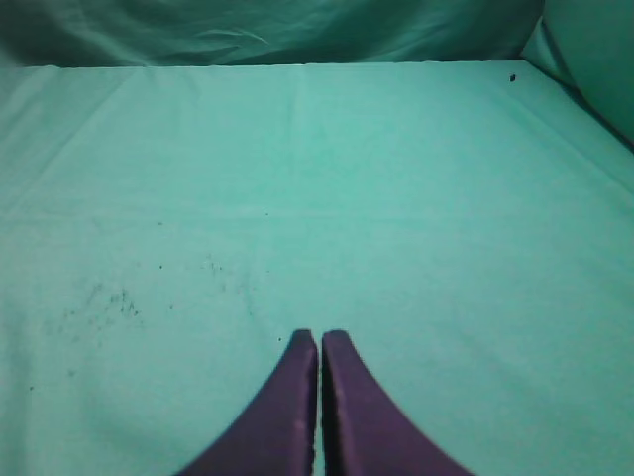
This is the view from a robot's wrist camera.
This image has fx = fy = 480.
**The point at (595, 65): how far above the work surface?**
~45 mm

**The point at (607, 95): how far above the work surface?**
~28 mm

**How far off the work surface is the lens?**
~240 mm

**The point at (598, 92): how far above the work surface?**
~23 mm

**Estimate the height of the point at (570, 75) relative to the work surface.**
~17 mm

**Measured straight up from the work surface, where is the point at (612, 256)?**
~0 mm

